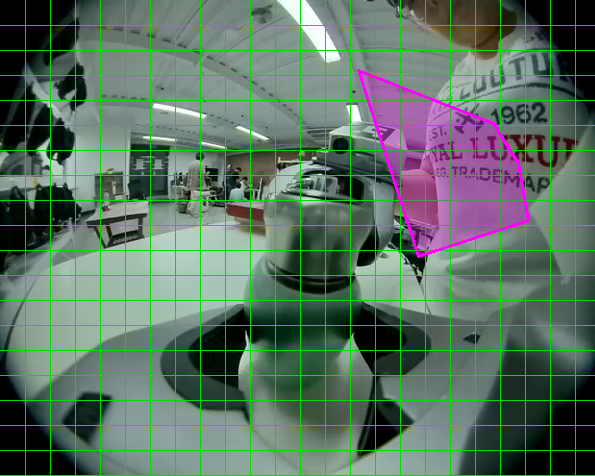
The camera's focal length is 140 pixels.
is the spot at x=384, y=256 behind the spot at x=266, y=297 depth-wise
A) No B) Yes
B) Yes

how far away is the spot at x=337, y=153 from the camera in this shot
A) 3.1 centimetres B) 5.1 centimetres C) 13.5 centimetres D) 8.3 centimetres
C) 13.5 centimetres

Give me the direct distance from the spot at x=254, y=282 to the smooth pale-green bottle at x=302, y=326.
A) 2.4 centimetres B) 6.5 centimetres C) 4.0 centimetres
C) 4.0 centimetres

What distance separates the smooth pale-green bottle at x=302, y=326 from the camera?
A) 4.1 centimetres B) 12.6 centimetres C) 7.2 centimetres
C) 7.2 centimetres

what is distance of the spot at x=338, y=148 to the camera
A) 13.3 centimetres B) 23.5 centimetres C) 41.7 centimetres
A) 13.3 centimetres

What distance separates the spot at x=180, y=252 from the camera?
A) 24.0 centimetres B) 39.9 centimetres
A) 24.0 centimetres

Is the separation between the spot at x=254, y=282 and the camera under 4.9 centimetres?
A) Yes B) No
B) No

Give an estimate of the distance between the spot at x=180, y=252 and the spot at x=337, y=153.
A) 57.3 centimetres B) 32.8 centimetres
B) 32.8 centimetres

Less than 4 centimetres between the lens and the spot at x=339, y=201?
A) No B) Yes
A) No

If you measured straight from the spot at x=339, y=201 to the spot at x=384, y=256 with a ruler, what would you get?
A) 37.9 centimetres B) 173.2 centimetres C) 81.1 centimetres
A) 37.9 centimetres

